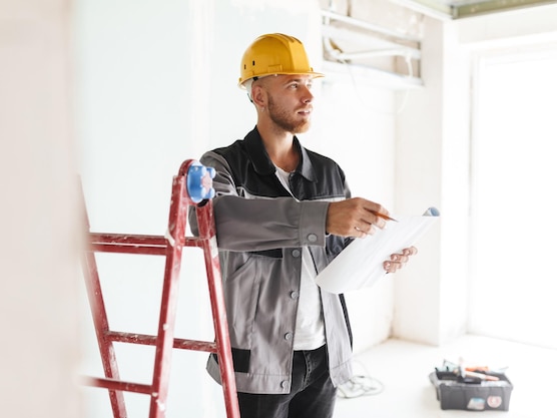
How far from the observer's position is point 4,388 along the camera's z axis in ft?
1.06

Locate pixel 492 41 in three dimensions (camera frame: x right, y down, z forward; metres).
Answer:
(1.48, -1.16, 4.00)

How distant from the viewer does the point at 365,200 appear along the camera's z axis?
1.19 m

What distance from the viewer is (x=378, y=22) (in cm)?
377

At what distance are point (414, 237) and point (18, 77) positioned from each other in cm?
129

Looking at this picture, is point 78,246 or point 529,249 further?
point 529,249

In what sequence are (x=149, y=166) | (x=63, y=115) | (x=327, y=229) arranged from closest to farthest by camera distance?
(x=63, y=115) → (x=327, y=229) → (x=149, y=166)

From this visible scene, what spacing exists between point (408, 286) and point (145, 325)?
259cm

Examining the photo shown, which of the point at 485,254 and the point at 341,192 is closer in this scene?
the point at 341,192

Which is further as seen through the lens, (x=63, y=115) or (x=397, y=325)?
(x=397, y=325)

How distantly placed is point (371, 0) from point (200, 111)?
1.83 meters

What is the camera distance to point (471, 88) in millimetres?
4377

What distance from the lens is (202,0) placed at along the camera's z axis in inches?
92.7

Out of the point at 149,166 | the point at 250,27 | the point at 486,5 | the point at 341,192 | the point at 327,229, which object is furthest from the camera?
the point at 486,5

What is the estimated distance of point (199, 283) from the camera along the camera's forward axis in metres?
2.40

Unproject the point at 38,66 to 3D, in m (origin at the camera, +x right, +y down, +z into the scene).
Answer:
(-0.14, -0.08, 0.33)

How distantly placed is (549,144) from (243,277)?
3393mm

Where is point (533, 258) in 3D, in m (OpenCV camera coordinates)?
(1.86, 0.36, 4.22)

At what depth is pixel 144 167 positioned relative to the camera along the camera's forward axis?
2.15 m

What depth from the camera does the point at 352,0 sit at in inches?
140

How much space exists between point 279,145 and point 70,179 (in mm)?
1335

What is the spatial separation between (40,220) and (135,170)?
183 centimetres

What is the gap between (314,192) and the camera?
5.33ft
